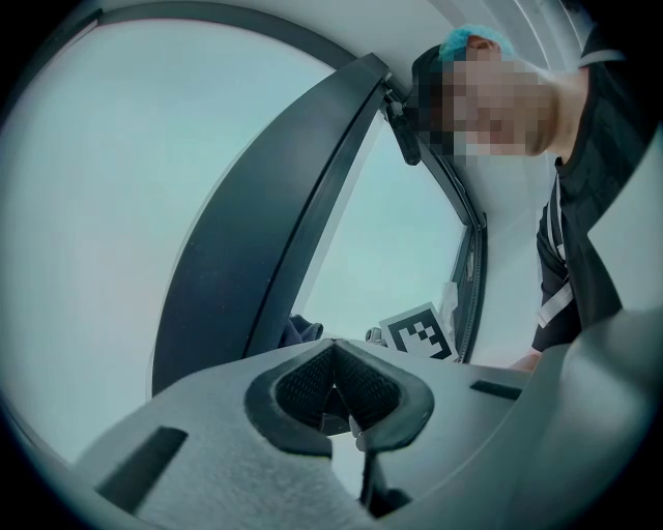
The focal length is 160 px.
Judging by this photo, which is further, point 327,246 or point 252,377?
point 327,246

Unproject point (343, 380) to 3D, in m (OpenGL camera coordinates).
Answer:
(0.008, -0.078, -0.090)

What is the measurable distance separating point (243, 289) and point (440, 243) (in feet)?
2.462

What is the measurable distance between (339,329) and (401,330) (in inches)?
12.68

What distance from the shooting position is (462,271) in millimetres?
664

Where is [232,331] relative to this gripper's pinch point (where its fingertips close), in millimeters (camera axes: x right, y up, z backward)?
(-91, -4, -3)

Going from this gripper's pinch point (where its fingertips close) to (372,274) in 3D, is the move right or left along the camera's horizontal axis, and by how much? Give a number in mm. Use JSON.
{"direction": "right", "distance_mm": 114}

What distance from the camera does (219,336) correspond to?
0.107 meters

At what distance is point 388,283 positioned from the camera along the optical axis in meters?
0.492

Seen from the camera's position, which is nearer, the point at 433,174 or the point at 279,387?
the point at 279,387

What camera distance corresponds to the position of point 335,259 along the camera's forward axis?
1.303 feet

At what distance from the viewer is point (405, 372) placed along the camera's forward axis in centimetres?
6.2

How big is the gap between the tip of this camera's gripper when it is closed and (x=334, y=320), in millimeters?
324

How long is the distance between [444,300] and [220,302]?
0.859 meters

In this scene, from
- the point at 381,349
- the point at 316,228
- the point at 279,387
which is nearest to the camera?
the point at 279,387

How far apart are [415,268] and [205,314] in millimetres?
611

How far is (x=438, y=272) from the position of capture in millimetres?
628

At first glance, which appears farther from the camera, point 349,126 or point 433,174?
point 433,174

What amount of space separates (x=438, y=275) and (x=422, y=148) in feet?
1.745

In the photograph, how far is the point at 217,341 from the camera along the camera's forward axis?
10.6 cm

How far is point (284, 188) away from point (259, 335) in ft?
0.491

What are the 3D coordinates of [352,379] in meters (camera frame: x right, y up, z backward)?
(0.013, -0.070, -0.082)

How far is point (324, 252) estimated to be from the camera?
0.382 m

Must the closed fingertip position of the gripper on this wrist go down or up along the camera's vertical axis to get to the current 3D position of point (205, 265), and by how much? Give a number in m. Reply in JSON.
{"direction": "up", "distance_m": 0.052}

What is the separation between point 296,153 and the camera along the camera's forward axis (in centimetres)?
14.3

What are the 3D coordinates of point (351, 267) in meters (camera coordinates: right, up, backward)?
(0.055, -0.011, -0.422)

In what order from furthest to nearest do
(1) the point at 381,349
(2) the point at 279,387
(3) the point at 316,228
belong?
(3) the point at 316,228, (1) the point at 381,349, (2) the point at 279,387
